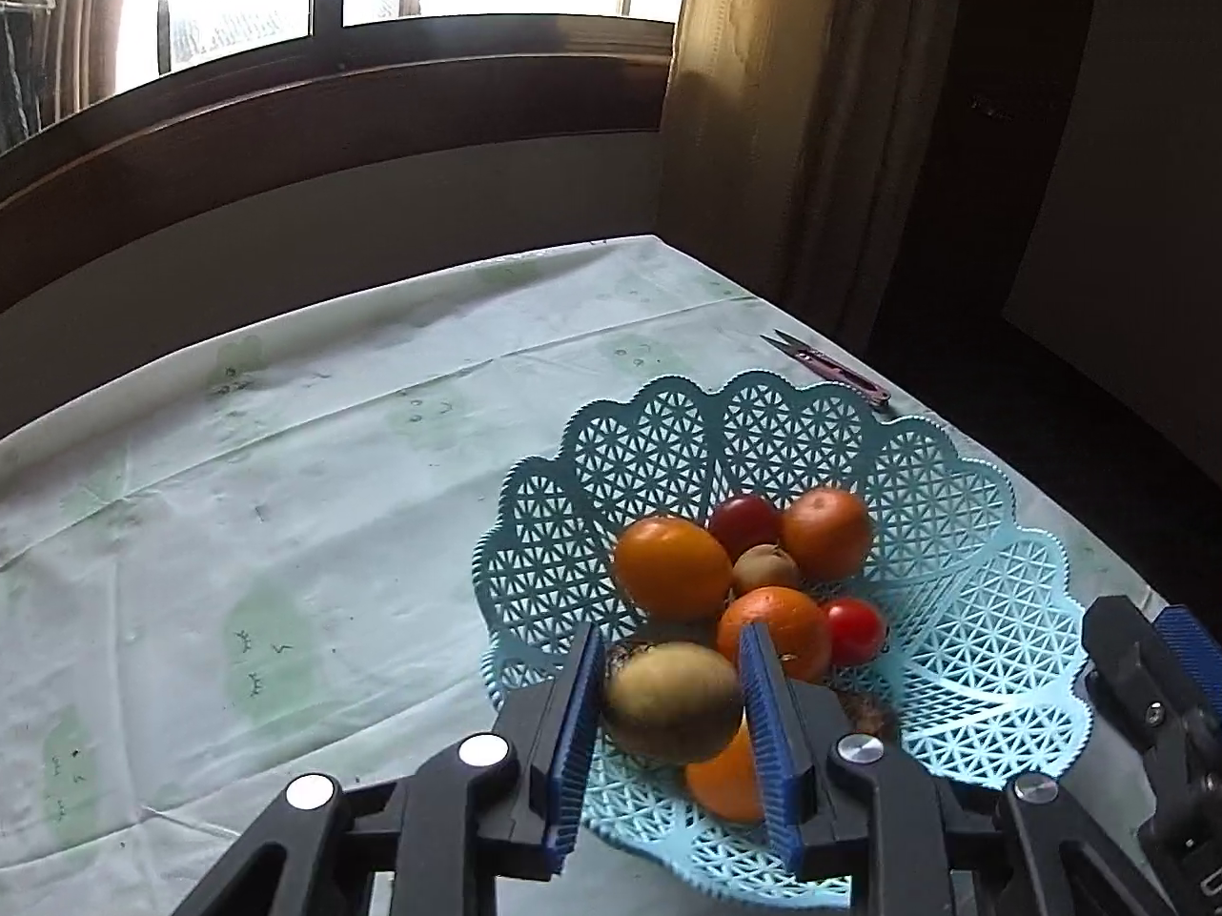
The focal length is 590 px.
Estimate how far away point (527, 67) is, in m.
0.565
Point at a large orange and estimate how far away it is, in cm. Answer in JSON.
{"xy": [674, 568], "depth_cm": 20.6}
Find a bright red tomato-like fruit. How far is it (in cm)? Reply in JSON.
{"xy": [853, 630], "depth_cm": 20.1}
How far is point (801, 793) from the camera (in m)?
0.072
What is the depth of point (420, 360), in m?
0.337
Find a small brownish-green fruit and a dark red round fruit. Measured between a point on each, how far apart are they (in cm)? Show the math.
Small brownish-green fruit: at (767, 571), depth ≈ 21.4 cm
Dark red round fruit: at (743, 525), depth ≈ 23.5 cm
Offset across the image ≈ 1.7 cm
Depth offset = 23.5 - 21.4 = 2.1 cm
Distance = √(offset across the image² + depth offset²) = √(1.7² + 2.1²) = 2.7 cm
